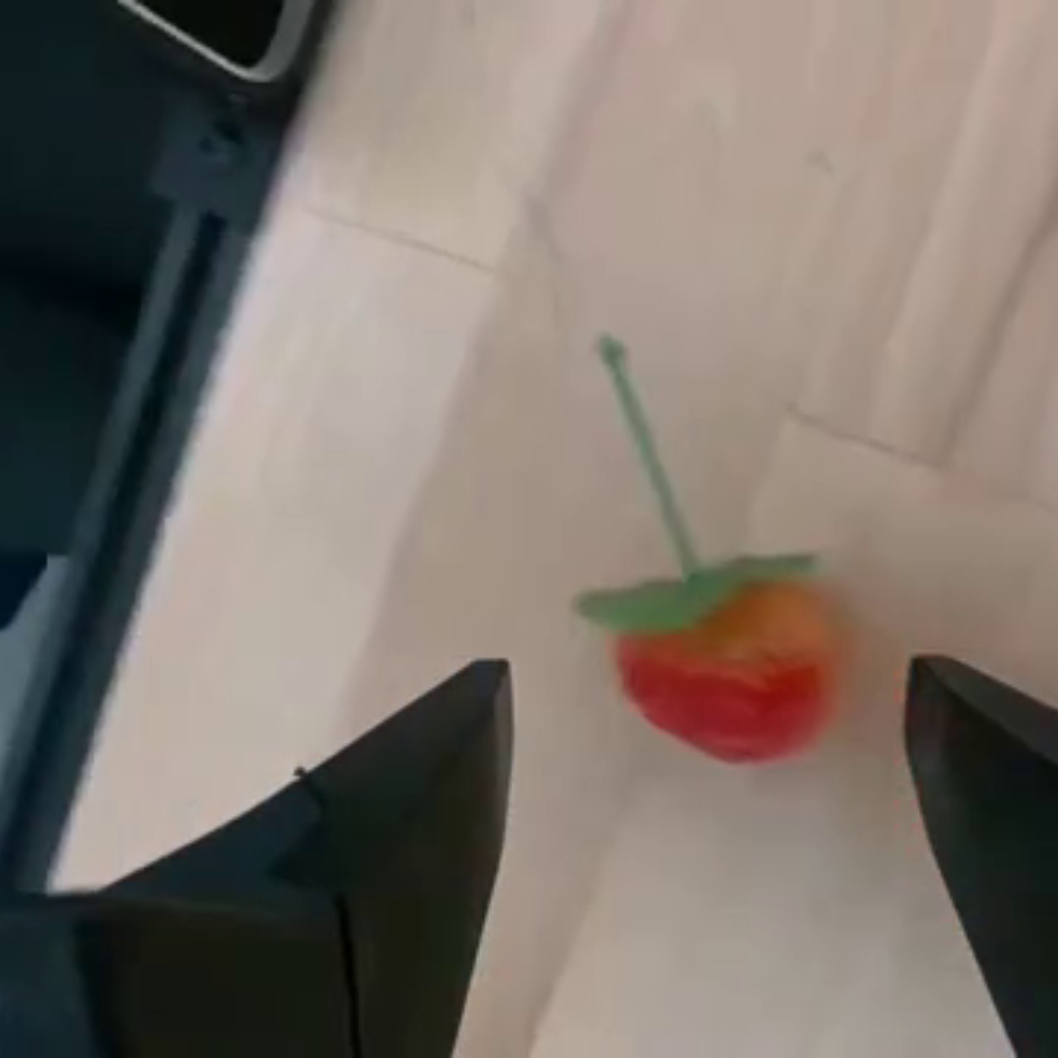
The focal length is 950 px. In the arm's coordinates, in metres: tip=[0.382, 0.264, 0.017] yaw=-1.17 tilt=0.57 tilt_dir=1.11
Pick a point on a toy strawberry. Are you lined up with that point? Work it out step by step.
Toy strawberry: at (724, 648)
Going straight down, the gripper lands at: (710, 692)
Error right in the picture ≈ 0.001 m
Error up in the picture ≈ 0.005 m
Picture right, in the arm's axes = (cos(yaw), sin(yaw)) = (cos(-1.17), sin(-1.17)) = (0.390, -0.921)
Picture up, in the arm's axes = (-sin(yaw), cos(yaw)) = (0.921, 0.390)
Move = error right × picture right + error up × picture up = 0.001 × (0.390, -0.921) + 0.005 × (0.921, 0.390) = (0.005, 0.001) m
New position = tip + move = (0.382, 0.264) + (0.005, 0.001) = (0.387, 0.265) m
Length of the move = √(0.005² + 0.001²) = 0.005 m
Lined up (within 0.02 m)? 0.005 < 0.02, so yes
